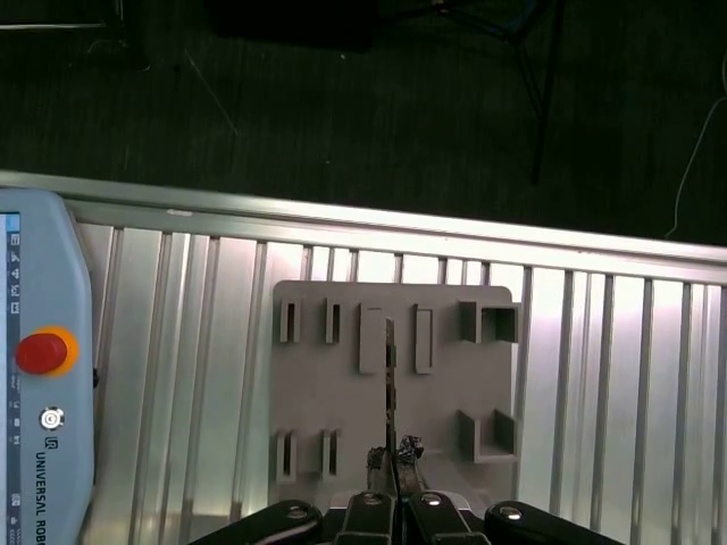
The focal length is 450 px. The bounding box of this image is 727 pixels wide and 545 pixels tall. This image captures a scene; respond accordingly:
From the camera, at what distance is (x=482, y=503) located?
385mm

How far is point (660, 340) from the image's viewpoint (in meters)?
0.412

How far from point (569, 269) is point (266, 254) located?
0.272 m

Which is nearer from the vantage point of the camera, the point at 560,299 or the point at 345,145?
the point at 560,299

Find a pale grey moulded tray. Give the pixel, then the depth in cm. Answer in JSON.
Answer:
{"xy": [342, 387], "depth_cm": 37.6}

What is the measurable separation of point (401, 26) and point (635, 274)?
3.560 ft

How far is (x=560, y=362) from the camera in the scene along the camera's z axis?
1.322 feet

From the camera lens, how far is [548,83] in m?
1.073

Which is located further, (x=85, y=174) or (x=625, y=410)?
(x=85, y=174)

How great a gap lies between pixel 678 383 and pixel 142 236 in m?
0.496

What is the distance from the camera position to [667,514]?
1.330 feet

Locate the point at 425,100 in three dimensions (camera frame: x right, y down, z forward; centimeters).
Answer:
(17.0, -48.7, 123.2)

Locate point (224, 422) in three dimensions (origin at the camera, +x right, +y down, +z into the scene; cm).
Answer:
(-11.6, 12.1, 37.2)

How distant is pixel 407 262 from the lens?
393mm

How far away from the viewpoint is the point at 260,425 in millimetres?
375

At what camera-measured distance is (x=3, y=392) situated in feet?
1.075

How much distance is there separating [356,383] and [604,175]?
1.195 m
